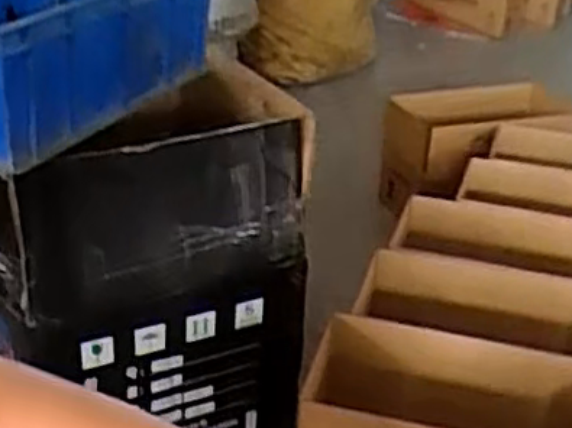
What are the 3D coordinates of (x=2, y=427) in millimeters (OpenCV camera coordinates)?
(-101, 76, 314)

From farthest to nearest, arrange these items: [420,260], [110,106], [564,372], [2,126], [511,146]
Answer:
[511,146] > [420,260] > [564,372] > [110,106] > [2,126]

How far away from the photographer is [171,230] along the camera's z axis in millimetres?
965

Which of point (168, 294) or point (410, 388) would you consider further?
point (410, 388)

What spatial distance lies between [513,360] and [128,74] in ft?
1.820

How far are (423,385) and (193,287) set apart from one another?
12.93 inches

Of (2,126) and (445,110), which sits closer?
(2,126)

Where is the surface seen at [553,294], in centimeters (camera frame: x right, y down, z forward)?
(35.5, 10.7, 121.2)

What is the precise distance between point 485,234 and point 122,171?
2.100 ft

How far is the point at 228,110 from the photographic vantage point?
110.3 centimetres

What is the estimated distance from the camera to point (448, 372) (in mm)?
1104

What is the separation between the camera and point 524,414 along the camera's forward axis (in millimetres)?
1122

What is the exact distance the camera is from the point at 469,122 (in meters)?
1.723

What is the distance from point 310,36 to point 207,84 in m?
1.122

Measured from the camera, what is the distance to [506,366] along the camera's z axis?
1.085 meters

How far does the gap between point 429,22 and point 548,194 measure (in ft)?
4.266

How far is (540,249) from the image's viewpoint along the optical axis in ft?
4.435

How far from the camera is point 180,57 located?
1.036 meters

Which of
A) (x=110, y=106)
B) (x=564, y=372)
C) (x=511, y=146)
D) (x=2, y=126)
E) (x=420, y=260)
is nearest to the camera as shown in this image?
(x=2, y=126)

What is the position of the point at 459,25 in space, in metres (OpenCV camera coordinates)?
(0.500, -0.542, 2.686)

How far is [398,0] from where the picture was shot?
8.852 ft

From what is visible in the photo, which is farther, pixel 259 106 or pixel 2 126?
pixel 259 106

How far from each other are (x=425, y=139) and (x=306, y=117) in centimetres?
74.6
